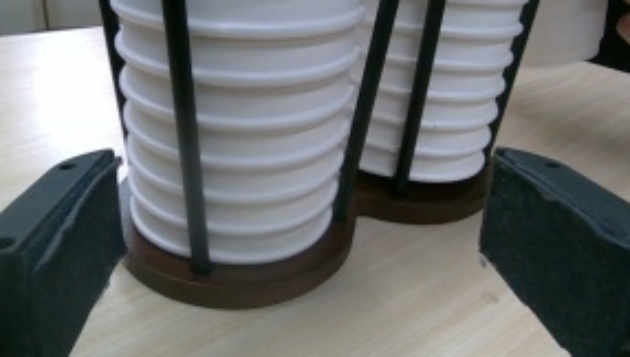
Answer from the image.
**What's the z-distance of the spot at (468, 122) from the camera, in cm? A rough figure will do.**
22 cm or so.

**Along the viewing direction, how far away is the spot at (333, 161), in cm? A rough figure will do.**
That's 18 cm.

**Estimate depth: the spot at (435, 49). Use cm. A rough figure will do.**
Its depth is about 19 cm.

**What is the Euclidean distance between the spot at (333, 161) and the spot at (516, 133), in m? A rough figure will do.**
Around 0.20 m, point to point.

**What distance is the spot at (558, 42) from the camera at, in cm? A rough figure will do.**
It's 30 cm away.

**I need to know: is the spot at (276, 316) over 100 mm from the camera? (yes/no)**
Yes

